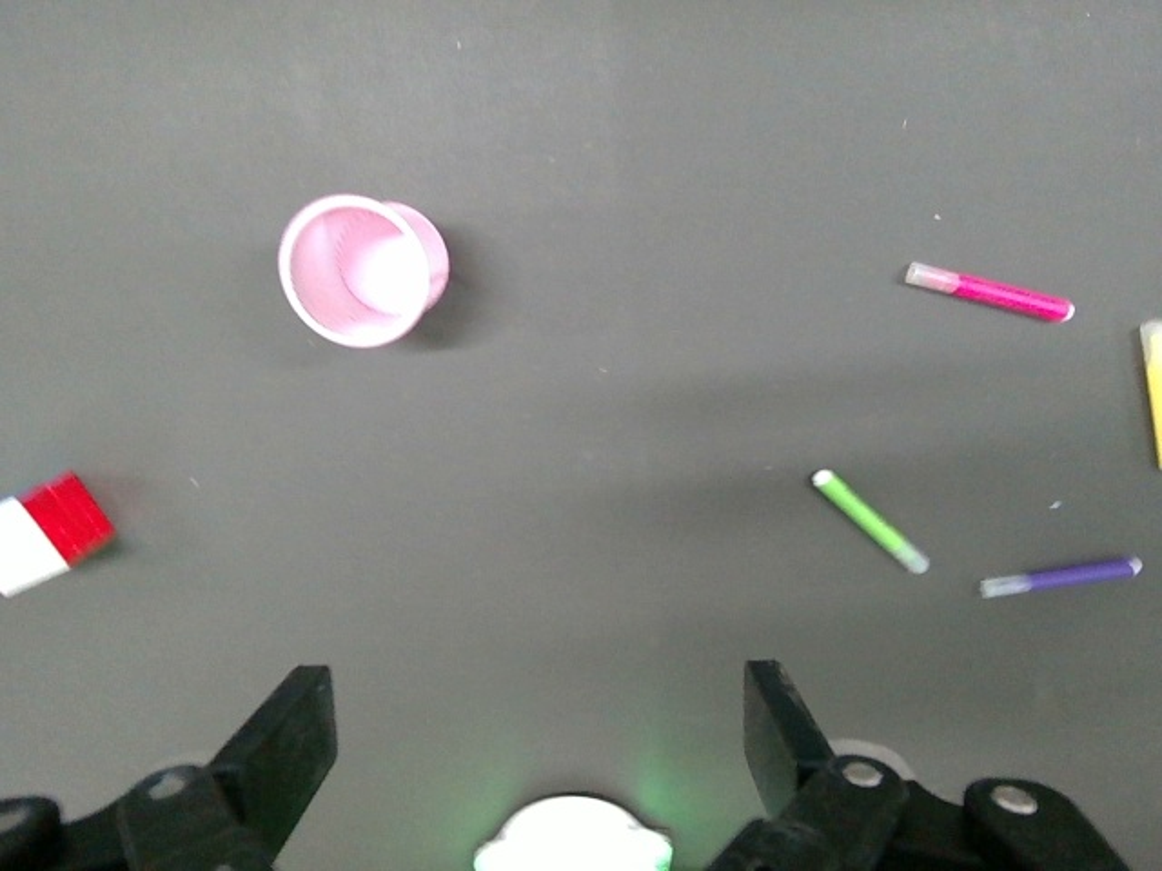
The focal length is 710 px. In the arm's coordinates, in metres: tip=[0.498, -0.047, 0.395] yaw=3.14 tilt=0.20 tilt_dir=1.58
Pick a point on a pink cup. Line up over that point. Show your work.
Pink cup: at (360, 262)
Going straight down, the gripper lands at: (571, 374)
Error right in the picture ~ -0.152 m
Error up in the picture ~ 0.090 m
Picture right, in the arm's axes = (cos(yaw), sin(yaw)) = (cos(3.14), sin(3.14)) = (-1.000, 0.002)
Picture up, in the arm's axes = (-sin(yaw), cos(yaw)) = (-0.002, -1.000)
Move = error right * picture right + error up * picture up = -0.152 * (-1.000, 0.002) + 0.090 * (-0.002, -1.000) = (0.152, -0.090) m
New position = tip + move = (0.498, -0.047) + (0.152, -0.090) = (0.650, -0.137) m
Length of the move = sqrt(0.152**2 + (-0.090)**2) = 0.177 m
Lined up before the move (within 0.02 m)? 0.177 >= 0.02, so no
